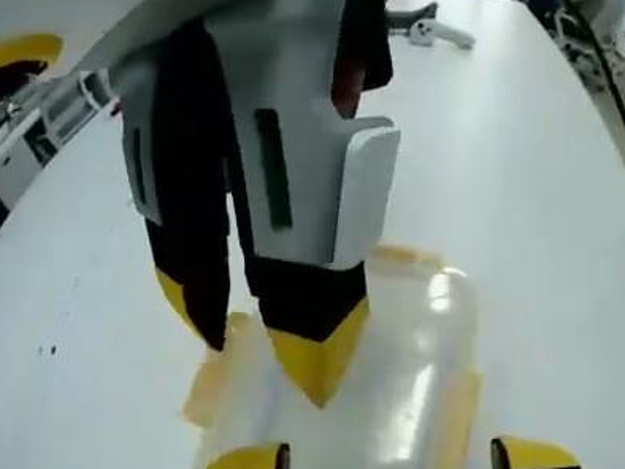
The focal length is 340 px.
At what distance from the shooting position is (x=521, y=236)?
0.24 metres

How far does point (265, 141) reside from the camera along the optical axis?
0.07m

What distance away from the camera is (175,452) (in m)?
0.19

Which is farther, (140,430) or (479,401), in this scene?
(140,430)

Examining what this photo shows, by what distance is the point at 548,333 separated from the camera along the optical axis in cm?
18.6

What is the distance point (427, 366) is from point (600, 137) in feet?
1.37

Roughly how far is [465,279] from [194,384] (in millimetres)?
217

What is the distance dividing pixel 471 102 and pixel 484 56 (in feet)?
0.79

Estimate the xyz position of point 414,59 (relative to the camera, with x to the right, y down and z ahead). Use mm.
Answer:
(162, -324, 533)

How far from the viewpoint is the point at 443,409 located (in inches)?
6.84

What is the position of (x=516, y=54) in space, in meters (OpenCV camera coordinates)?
(0.390, -0.404, 0.542)

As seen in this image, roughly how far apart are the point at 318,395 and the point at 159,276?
0.08 m

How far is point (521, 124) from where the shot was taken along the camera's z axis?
35.7cm

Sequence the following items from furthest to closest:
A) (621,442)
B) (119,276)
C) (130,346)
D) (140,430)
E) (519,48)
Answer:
(519,48)
(119,276)
(130,346)
(140,430)
(621,442)

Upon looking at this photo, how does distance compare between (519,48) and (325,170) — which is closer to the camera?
(325,170)

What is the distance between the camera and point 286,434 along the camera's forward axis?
185mm

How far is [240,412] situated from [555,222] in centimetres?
30.5

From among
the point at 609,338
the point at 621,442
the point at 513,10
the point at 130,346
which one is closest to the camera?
the point at 621,442

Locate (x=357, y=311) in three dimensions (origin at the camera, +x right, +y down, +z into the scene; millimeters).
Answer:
(13, 22, 94)

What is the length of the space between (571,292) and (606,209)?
12.9 cm

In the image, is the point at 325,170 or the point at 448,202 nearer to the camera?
the point at 325,170

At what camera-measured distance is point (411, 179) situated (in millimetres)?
312

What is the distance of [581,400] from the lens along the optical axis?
0.15 metres
